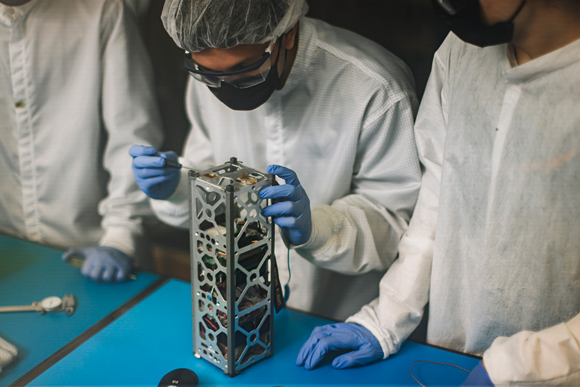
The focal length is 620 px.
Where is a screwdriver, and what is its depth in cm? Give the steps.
Pixel: (172, 163)
Opposite edges: (153, 155), (193, 169)
Apparent size = sqrt((193 - 153)^2 + (169 - 155)^2) = 42 px
Physical size: about 8.1 cm
Distance = focal length * physical size / apparent size = 620 * 8.1 / 42 = 119.6 cm
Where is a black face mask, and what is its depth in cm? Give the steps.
Pixel: (250, 92)
Opposite edges: (223, 103), (283, 73)
Apparent size = sqrt((283 - 223)^2 + (103 - 73)^2) = 67 px
Physical size: about 12.6 cm
Distance = focal length * physical size / apparent size = 620 * 12.6 / 67 = 116.6 cm
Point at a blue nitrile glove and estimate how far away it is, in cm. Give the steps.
Pixel: (340, 342)
Opposite edges: (300, 349), (379, 343)
Apparent size = sqrt((379 - 300)^2 + (349 - 343)^2) = 79 px
Physical size: about 14.2 cm
Distance = focal length * physical size / apparent size = 620 * 14.2 / 79 = 111.4 cm
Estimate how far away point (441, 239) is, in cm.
111.0
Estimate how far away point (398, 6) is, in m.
1.118
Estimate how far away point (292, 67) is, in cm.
121.3
